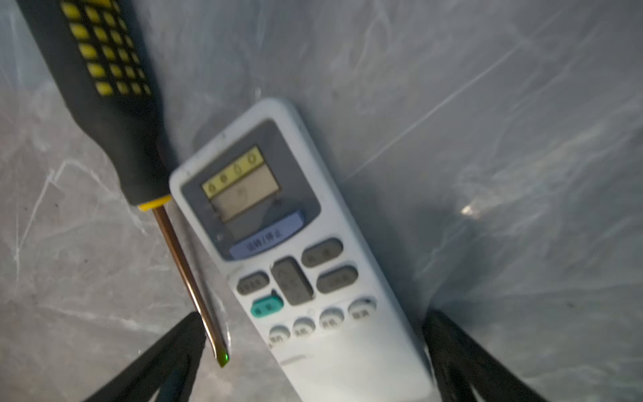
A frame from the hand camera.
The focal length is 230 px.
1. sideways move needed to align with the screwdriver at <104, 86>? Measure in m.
That's 0.07 metres to the left.
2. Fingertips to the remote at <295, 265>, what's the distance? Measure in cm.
roughly 3 centimetres
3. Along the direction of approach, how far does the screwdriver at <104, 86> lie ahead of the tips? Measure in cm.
Roughly 3 centimetres ahead of the tips.
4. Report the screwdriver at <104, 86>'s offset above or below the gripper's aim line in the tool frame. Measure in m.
Go 0.08 metres up.
